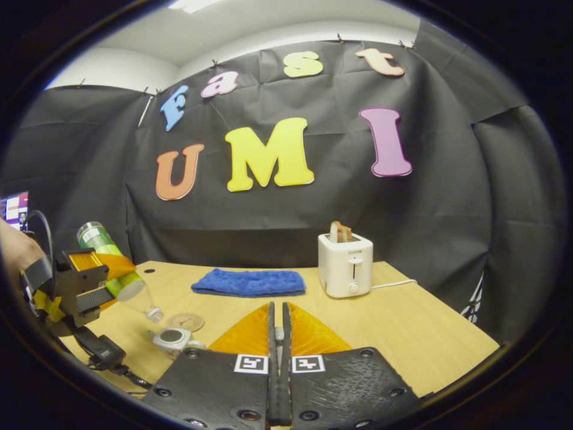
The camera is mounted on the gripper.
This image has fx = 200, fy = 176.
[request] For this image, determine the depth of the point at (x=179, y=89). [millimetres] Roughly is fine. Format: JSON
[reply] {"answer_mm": 915}
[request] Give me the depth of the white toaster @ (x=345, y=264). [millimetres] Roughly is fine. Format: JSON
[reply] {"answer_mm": 432}
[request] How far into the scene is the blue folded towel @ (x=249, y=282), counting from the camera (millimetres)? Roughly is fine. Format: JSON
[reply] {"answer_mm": 567}
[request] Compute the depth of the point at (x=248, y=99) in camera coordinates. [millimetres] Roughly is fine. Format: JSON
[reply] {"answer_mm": 764}
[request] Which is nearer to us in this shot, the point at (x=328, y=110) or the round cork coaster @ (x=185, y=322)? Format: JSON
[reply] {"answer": "round cork coaster @ (x=185, y=322)"}
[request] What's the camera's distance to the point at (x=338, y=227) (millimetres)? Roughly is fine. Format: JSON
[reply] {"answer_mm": 531}
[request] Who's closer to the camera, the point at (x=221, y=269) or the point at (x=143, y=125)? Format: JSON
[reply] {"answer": "point at (x=221, y=269)"}
